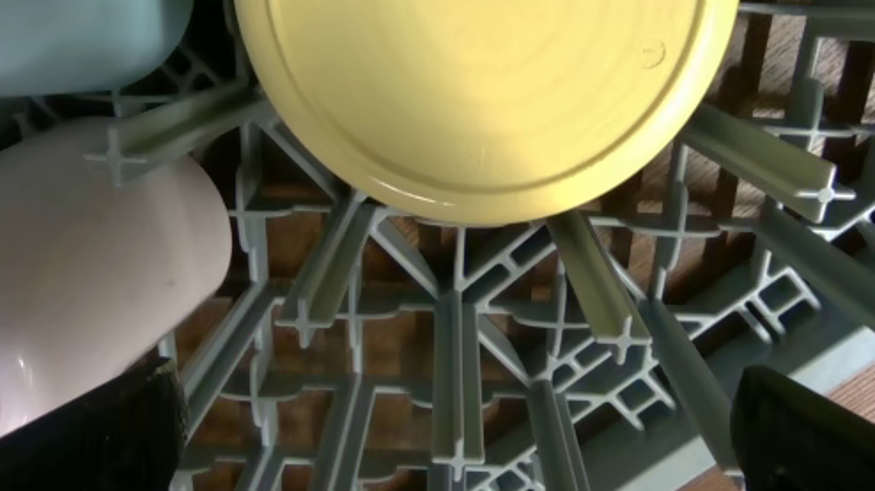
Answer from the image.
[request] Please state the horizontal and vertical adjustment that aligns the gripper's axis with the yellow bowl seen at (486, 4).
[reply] Right: 6 mm, up: 56 mm.
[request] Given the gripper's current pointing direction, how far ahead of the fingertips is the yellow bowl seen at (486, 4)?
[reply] 41 mm.
